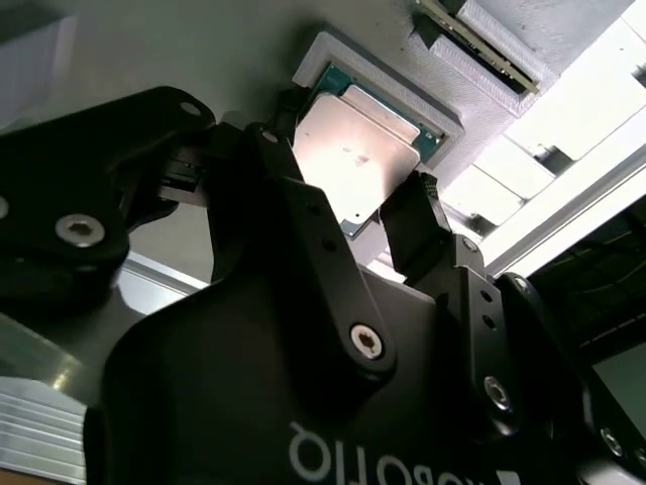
(1) how far is the spot at pixel x=315, y=459 from the spot at pixel x=366, y=170 in real life
No need to be exact. Tell me briefly.
Solution: Somewhere around 11 centimeters.
(2) I want the one farther from the camera, the spot at pixel x=597, y=118 or the spot at pixel x=257, y=301. Answer in a sentence.
Solution: The spot at pixel x=597, y=118 is further away.
(3) Between the spot at pixel x=420, y=431 and the spot at pixel x=366, y=170, what's closest to the camera? Answer in a sentence.
Solution: That would be the spot at pixel x=420, y=431.
(4) Camera distance of the spot at pixel x=539, y=313? No need to be exact. Tell me briefly.
Solution: Estimated at 11 centimeters.
(5) What is the depth value of the spot at pixel x=246, y=324? No need to be exact. Tell me briefly.
Solution: Estimated at 7 centimeters.
